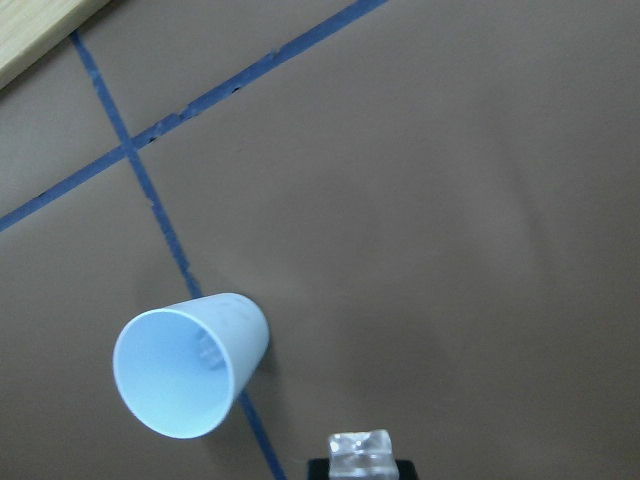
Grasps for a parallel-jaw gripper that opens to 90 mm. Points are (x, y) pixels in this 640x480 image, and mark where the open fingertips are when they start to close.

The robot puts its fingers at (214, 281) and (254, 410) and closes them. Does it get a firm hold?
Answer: Yes

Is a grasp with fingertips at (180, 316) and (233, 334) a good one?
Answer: No

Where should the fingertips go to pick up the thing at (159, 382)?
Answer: [[155, 295], [236, 417]]

